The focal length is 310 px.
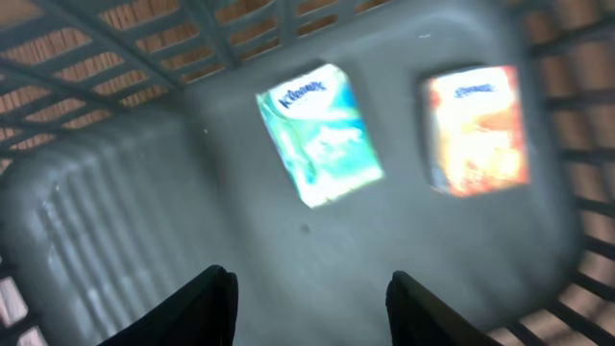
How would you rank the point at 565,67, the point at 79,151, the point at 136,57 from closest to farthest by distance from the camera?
the point at 136,57, the point at 565,67, the point at 79,151

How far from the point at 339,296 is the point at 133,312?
0.478 ft

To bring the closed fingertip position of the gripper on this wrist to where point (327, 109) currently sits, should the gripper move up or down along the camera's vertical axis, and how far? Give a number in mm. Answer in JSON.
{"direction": "up", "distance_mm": 72}

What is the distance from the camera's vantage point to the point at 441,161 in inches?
7.74

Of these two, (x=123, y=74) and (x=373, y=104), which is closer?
(x=123, y=74)

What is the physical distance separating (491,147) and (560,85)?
5.6 centimetres

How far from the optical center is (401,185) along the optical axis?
217 mm

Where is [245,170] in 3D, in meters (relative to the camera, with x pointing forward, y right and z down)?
(0.212, -0.043, -0.002)

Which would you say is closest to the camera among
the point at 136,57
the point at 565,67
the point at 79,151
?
the point at 136,57

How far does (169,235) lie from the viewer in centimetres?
21.4

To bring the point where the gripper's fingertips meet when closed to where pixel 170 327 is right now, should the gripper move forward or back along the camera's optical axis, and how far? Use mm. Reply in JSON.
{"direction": "back", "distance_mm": 36}

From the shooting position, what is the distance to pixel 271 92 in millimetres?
184

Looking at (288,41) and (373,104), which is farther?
(373,104)

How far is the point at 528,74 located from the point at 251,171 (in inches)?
7.70

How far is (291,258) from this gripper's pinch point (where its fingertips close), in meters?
0.13

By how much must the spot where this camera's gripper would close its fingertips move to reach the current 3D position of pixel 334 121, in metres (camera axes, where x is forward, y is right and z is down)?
(0.089, 0.016, -0.065)

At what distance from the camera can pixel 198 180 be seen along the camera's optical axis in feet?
0.69

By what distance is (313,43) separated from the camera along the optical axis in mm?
198

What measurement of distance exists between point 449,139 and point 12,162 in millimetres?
266

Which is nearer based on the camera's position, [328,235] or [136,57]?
[136,57]

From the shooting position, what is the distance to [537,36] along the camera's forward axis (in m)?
0.19

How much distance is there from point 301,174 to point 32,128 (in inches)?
5.77

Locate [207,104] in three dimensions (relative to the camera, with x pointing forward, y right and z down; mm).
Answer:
(204, -67, -46)

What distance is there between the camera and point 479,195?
22.0 cm

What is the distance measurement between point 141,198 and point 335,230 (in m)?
0.13

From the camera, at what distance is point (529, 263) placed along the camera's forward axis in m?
0.22

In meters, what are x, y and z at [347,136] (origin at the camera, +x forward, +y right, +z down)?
(0.186, 0.023, -0.022)
